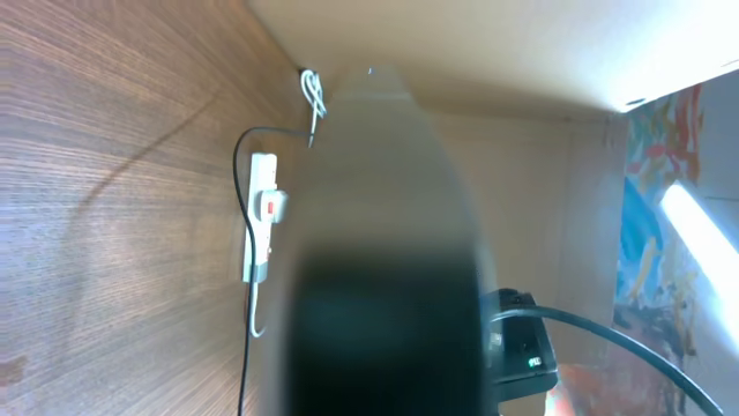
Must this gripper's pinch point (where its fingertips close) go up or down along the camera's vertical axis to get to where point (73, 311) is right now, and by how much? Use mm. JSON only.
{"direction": "down", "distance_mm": 43}

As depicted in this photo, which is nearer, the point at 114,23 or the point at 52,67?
the point at 52,67

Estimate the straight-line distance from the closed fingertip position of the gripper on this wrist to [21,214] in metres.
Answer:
0.263

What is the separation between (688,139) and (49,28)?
3087 mm

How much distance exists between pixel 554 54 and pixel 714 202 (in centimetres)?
256.7

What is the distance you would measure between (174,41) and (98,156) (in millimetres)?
148

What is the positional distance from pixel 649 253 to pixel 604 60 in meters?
2.329

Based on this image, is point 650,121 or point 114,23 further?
point 650,121

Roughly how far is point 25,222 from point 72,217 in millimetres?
33

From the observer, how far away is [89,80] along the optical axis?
0.275 meters

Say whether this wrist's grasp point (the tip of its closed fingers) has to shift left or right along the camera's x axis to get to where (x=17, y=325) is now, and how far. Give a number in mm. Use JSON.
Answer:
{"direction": "left", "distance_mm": 226}

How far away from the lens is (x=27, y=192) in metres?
0.238

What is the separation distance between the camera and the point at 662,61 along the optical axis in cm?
61.3

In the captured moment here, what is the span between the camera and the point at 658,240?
2.384 m

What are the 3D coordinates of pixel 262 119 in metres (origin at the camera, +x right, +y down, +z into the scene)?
(-0.172, -0.143, 0.598)

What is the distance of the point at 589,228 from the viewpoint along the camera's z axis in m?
0.939

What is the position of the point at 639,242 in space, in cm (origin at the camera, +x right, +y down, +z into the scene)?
(173.7, 21.2, 239.8)

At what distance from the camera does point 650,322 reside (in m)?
2.416

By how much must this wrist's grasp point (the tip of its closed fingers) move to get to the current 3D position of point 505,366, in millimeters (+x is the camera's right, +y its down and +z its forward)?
(93, 74, 159)

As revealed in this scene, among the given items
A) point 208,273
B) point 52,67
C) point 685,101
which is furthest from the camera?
point 685,101

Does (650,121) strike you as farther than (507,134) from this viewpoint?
Yes

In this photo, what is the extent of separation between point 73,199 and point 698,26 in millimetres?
738

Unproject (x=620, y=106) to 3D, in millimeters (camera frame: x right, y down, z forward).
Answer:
(568, -232, 841)

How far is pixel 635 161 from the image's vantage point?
2.383m

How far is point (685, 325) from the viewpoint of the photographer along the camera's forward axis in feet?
7.833

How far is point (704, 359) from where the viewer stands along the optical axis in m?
2.376

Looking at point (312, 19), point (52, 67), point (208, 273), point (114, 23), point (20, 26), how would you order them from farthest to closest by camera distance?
point (312, 19), point (208, 273), point (114, 23), point (52, 67), point (20, 26)
